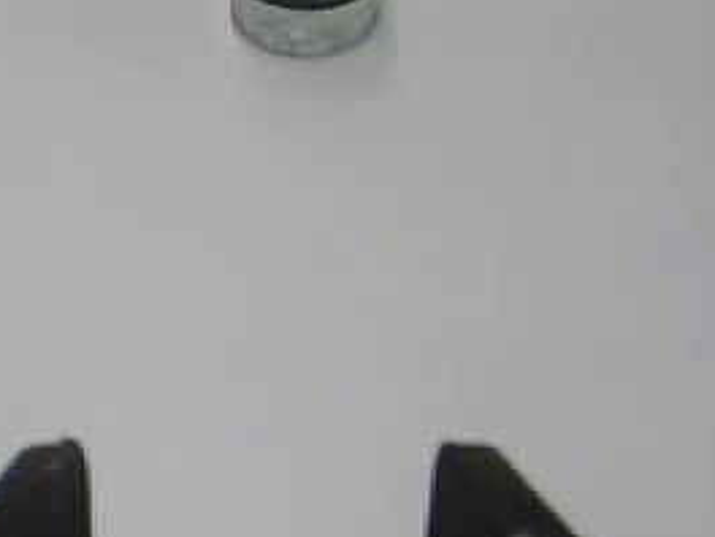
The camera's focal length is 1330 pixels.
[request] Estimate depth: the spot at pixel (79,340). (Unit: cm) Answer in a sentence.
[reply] The camera is separated from the spot at pixel (79,340) by 42.0 cm.
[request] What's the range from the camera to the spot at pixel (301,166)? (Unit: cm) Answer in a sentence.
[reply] The camera is separated from the spot at pixel (301,166) by 47.4 cm.
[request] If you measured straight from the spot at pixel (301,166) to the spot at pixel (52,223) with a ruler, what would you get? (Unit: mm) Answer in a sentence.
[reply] The straight-line distance between the spot at pixel (301,166) and the spot at pixel (52,223) is 91 mm.
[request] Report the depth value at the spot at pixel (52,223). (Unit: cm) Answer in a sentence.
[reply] The spot at pixel (52,223) has a depth from the camera of 44.9 cm.
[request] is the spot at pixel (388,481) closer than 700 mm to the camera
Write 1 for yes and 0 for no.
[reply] 1
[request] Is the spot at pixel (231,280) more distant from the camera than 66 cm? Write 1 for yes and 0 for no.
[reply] 0
